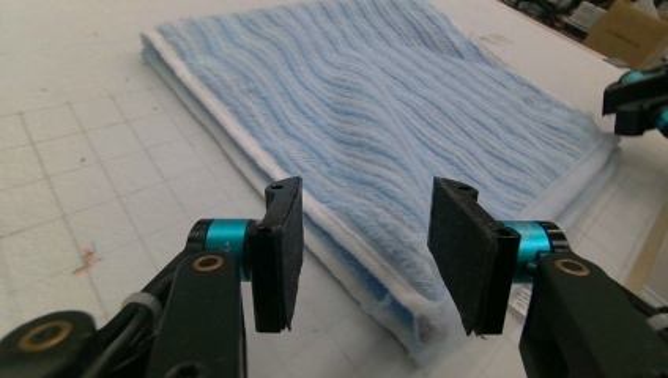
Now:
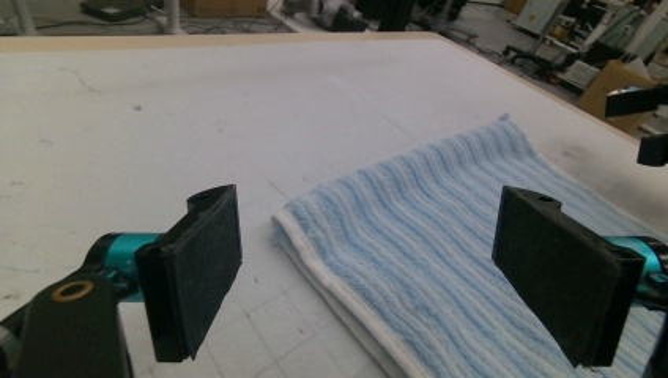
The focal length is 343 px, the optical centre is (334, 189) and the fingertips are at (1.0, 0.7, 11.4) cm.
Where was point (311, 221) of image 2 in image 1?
[173, 33]
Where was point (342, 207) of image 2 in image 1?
[207, 30]
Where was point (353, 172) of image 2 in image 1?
[227, 13]
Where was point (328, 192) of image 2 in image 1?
[196, 21]
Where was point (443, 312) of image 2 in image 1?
[273, 99]
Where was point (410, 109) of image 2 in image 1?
out of view
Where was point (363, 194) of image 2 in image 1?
[231, 26]
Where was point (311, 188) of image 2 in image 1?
[179, 17]
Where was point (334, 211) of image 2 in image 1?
[198, 30]
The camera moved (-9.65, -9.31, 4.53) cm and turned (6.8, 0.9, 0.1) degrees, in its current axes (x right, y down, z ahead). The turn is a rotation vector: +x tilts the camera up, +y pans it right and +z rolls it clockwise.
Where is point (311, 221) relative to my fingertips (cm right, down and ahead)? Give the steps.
Match in image 1: (173, 33)
Lens distortion: small
With the camera's turn undone = (173, 33) rotated by (-6.8, -0.9, -0.1) degrees = (174, 79)
Shift in y = 79 - 221 = -142 px
Pixels from centre = 79 - 189 = -110 px
Depth = (focal length · move down - pixels from centre · move ahead) / shift = (343 · (-9.31) - (-110) · 4.53) / (-142) = (-3193.33 - (-498.3)) / (-142) = -2695.03 / (-142) = 19.0 cm
Right of the camera = (x - centre x) · depth / focal length = (311 - 334) · 19.0 / 343 = -1.3 cm
Down from the camera = (y - centre y) · depth / focal length = (221 - 189) · 19.0 / 343 = 1.8 cm
Offset = (right, down, depth) - fingertips = (-1.3, 1.8, 19.0) - (1.0, 0.7, 11.4) = (-2.3, 1.1, 7.6) cm
Would the fingertips close on that exact spot? no
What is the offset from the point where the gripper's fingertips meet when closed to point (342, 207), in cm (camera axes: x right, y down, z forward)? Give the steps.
Match in image 1: (207, 30)
Lens distortion: small
With the camera's turn undone = (207, 30) rotated by (-6.8, -0.9, -0.1) degrees = (207, 77)
Shift in x = 207 - 342 = -135 px
Pixels from centre = 207 - 334 = -127 px
Depth = (focal length · move right - pixels from centre · move ahead) / shift = (343 · (-9.65) - (-127) · 4.53) / (-135) = (-3309.95 - (-575.31)) / (-135) = -2734.64 / (-135) = 20.3 cm
Right of the camera = (x - centre x) · depth / focal length = (342 - 334) · 20.3 / 343 = 0.5 cm
Down from the camera = (y - centre y) · depth / focal length = (207 - 189) · 20.3 / 343 = 1.1 cm
Offset = (right, down, depth) - fingertips = (0.5, 1.1, 20.3) - (1.0, 0.7, 11.4) = (-0.5, 0.4, 8.9) cm
Would the fingertips close on that exact spot? no
